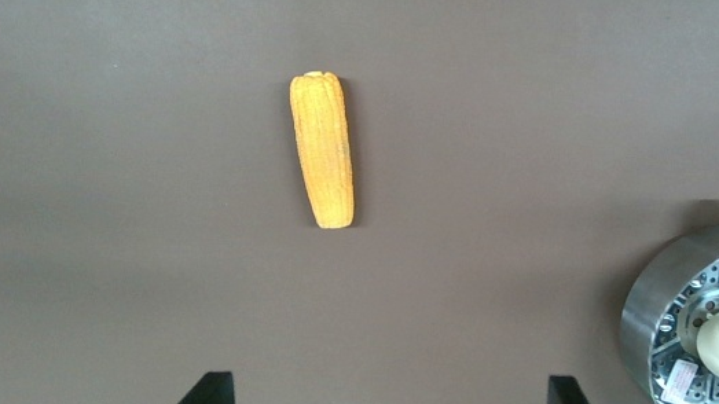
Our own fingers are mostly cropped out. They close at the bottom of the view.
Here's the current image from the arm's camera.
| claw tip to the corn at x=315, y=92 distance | 383 millimeters |
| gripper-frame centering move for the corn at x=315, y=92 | 94 millimeters left, 116 millimeters up |
